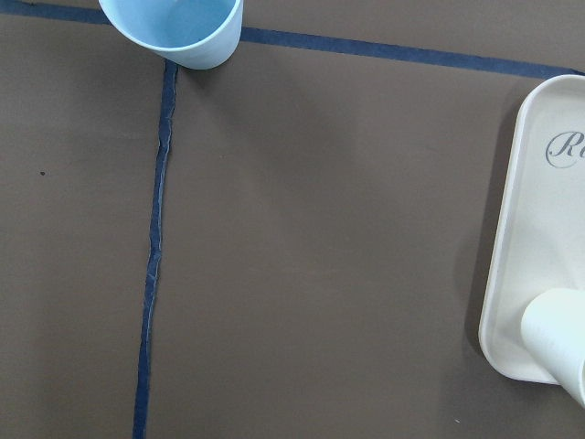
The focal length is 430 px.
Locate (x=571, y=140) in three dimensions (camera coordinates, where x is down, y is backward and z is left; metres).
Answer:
(-0.059, -0.305, -0.201)

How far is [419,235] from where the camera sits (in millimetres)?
311

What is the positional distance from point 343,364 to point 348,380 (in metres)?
0.013

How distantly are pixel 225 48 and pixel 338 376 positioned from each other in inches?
9.51

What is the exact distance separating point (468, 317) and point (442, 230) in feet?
0.227

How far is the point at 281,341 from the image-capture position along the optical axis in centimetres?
31.7

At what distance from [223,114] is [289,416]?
0.229m

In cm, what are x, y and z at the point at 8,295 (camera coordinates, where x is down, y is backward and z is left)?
(5.4, -31.0, 20.8)

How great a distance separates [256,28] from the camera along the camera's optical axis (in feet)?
0.970

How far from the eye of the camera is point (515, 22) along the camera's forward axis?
0.978ft

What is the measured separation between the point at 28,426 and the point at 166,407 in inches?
4.17

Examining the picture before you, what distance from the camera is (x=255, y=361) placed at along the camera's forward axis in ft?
1.042

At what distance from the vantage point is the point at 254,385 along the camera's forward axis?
319mm

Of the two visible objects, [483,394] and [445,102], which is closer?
[445,102]

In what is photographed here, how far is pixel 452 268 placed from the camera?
0.314 meters

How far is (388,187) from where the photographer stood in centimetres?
30.8

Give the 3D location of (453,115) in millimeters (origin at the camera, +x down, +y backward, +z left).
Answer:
(-76, -303, -115)

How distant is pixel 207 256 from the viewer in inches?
12.20

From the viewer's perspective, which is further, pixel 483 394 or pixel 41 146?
pixel 483 394

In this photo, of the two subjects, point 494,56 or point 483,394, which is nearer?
point 494,56

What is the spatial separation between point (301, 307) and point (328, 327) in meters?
0.026
